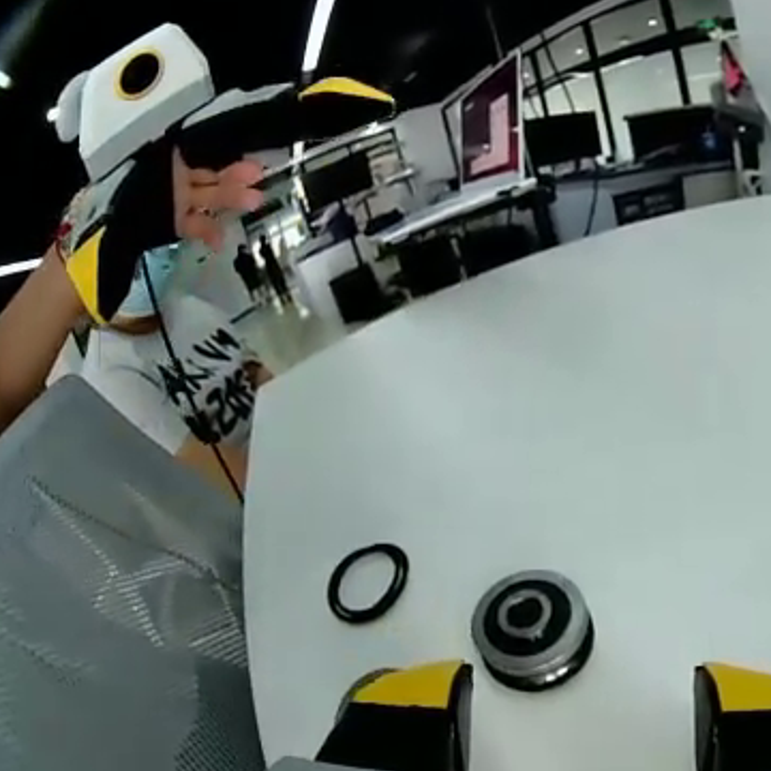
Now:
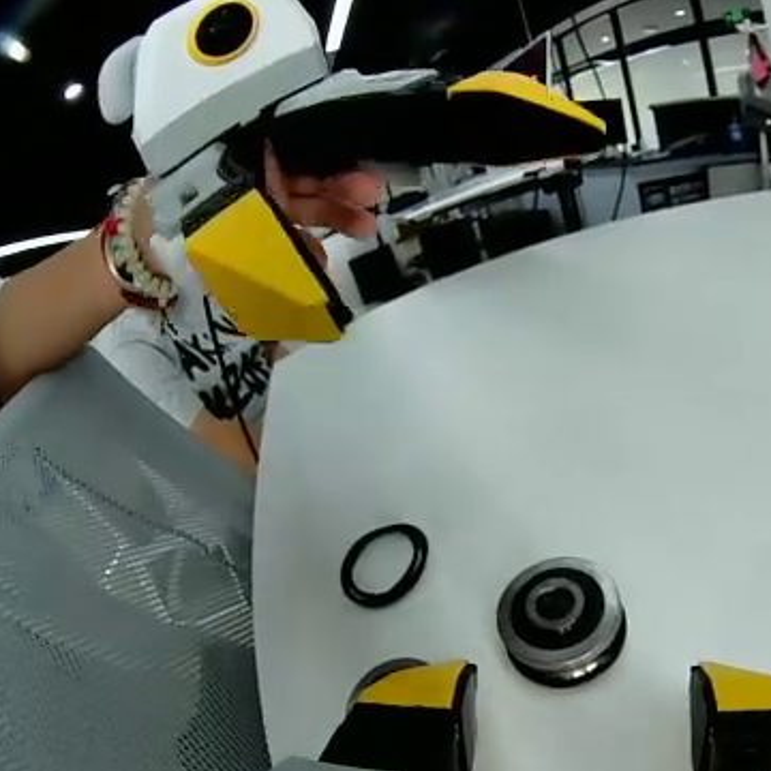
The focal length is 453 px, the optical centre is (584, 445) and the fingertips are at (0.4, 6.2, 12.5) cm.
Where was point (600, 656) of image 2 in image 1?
[569, 661]
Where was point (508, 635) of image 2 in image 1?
[483, 643]
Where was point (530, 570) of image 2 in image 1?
[501, 583]
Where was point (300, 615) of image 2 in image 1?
[291, 632]
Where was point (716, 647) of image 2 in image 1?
[703, 648]
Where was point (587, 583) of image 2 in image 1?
[554, 593]
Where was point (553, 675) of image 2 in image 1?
[526, 680]
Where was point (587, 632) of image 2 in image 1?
[555, 639]
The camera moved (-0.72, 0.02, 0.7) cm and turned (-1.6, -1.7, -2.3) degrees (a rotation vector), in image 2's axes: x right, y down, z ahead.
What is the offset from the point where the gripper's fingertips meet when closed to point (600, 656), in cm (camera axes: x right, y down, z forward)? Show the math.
In image 1: (569, 661)
Lens distortion: too large to triangulate
Depth ~ 13.2 cm
Right of the camera ~ 0.5 cm
Down from the camera ~ 6.7 cm
From the fingertips = (right, down, depth) - fingertips = (0.5, 6.7, 13.2) - (0.4, 6.2, 12.5) = (0.1, 0.5, 0.7) cm
Between the fingers? maybe
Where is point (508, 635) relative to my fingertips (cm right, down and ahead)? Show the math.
In image 1: (483, 643)
Lens distortion: too large to triangulate
Depth ~ 13.6 cm
Right of the camera ~ -2.4 cm
Down from the camera ~ 6.1 cm
From the fingertips = (right, down, depth) - fingertips = (-2.4, 6.1, 13.6) - (0.4, 6.2, 12.5) = (-2.8, -0.1, 1.1) cm
Between the fingers? maybe
